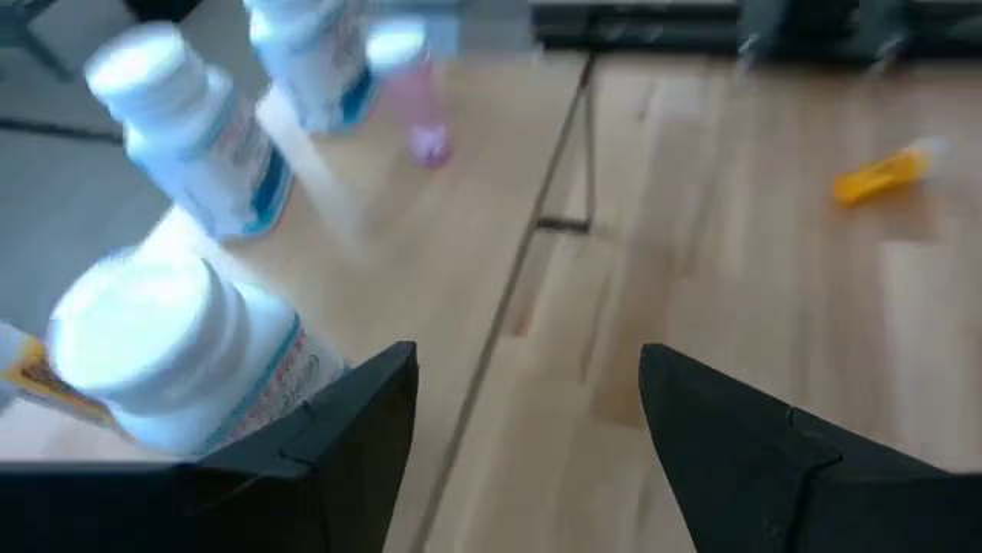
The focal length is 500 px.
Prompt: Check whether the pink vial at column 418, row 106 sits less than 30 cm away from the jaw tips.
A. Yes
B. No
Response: A

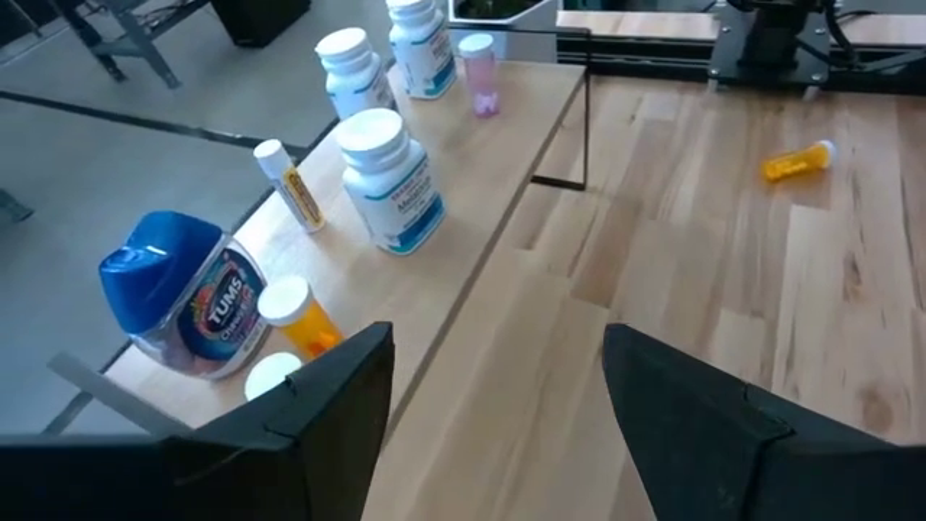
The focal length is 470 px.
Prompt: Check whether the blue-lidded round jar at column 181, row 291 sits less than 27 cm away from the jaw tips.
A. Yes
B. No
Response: A

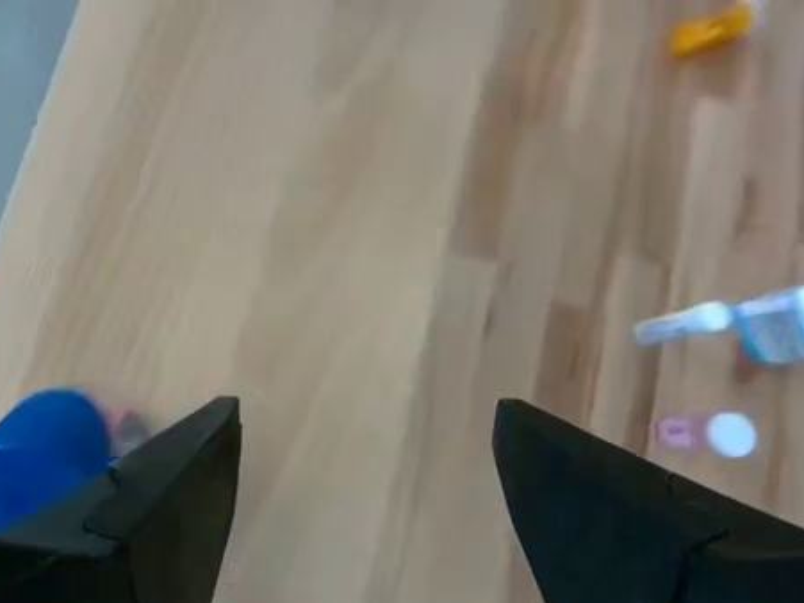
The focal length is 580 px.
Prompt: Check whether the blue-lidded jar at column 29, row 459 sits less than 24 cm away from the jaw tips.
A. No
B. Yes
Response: B

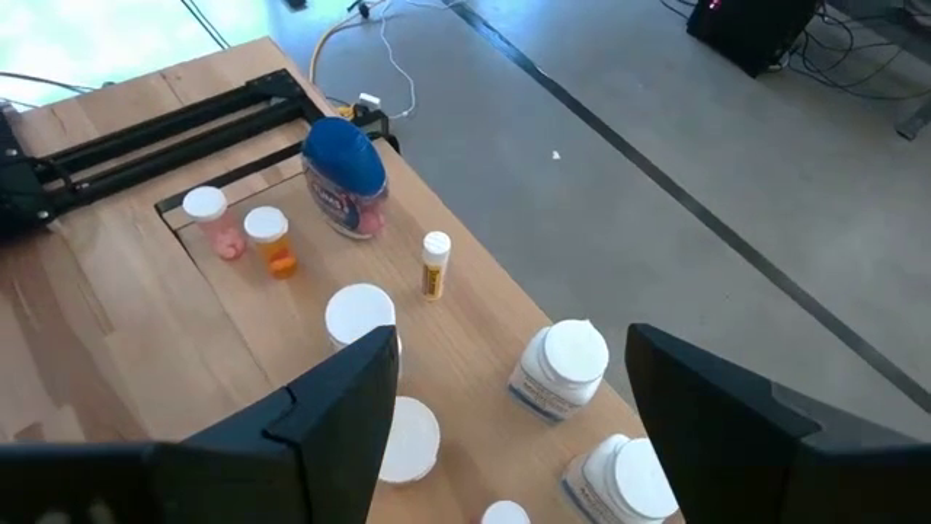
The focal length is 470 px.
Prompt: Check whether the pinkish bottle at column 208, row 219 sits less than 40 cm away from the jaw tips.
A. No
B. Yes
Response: B

